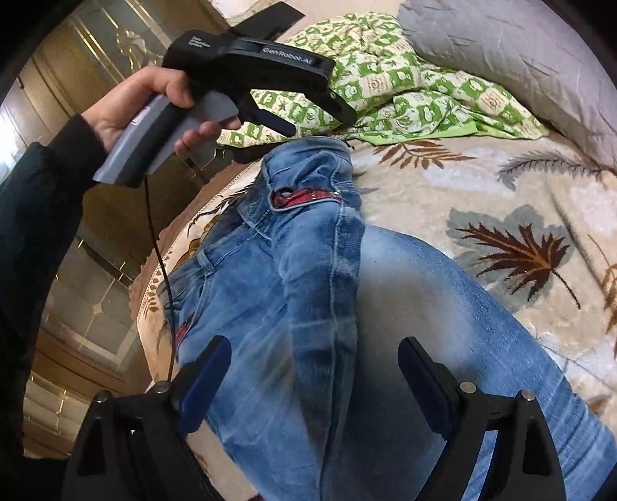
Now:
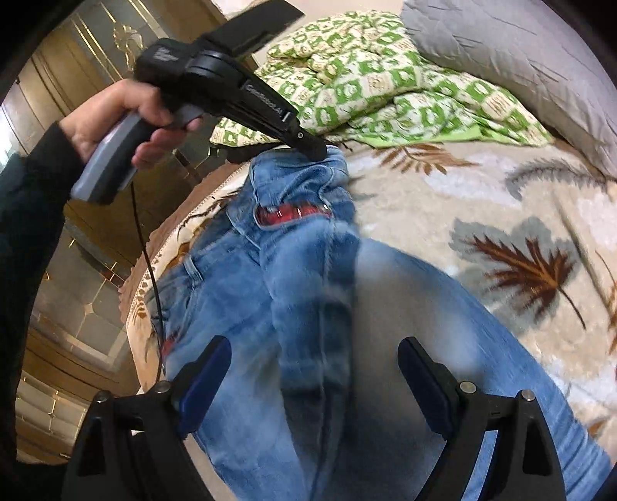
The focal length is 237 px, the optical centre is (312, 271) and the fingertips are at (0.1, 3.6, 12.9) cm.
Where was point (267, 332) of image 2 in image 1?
[277, 316]
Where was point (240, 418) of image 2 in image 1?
[251, 396]
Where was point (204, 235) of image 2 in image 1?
[214, 230]
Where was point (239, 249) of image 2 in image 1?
[249, 241]
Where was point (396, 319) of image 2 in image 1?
[400, 305]
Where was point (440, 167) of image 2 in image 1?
[437, 161]
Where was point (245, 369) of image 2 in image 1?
[256, 350]
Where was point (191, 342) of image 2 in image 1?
[204, 327]
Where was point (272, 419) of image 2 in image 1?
[281, 396]
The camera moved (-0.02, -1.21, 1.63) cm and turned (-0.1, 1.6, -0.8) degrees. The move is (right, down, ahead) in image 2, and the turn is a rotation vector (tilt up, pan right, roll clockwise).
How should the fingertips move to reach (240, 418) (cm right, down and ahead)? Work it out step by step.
Match in image 1: (251, 396)
Lens distortion: too large to triangulate
Estimated depth ≈ 14.9 cm
Right of the camera ≈ -5.4 cm
Down from the camera ≈ 11.2 cm
Offset = (right, down, depth) − fingertips = (-5.4, 11.2, 14.9) − (0.1, 3.6, 12.9) = (-5.5, 7.6, 2.0) cm
Between the fingers? no
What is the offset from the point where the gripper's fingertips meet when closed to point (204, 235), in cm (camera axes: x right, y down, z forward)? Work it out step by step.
Match in image 1: (214, 230)
Lens distortion: small
Without the rotation = (214, 230) rotated by (0.1, -1.6, 0.8) degrees = (207, 228)
Shift in y = 228 − 235 = -7 px, too small to triangulate
Estimated depth ≈ 30.0 cm
Right of the camera ≈ -14.9 cm
Down from the camera ≈ -4.9 cm
Offset = (right, down, depth) − fingertips = (-14.9, -4.9, 30.0) − (0.1, 3.6, 12.9) = (-15.0, -8.5, 17.1) cm
Between the fingers? no
